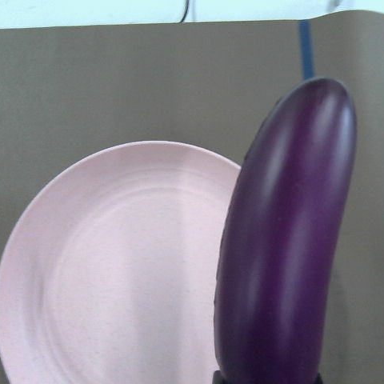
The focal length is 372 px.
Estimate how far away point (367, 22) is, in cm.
36.0
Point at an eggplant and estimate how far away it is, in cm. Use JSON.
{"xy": [288, 241], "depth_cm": 11.4}
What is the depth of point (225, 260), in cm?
12.4
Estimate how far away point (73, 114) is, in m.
0.342
